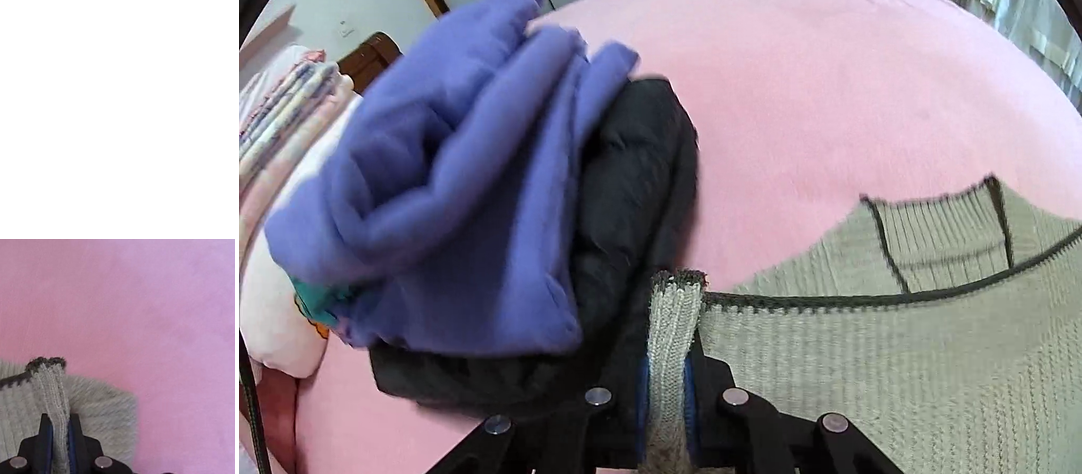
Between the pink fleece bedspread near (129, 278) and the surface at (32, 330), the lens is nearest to the surface at (32, 330).
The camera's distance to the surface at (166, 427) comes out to 18.2 cm.
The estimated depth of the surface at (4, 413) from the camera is 16.8 cm.
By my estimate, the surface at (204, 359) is 21.9 cm from the camera.
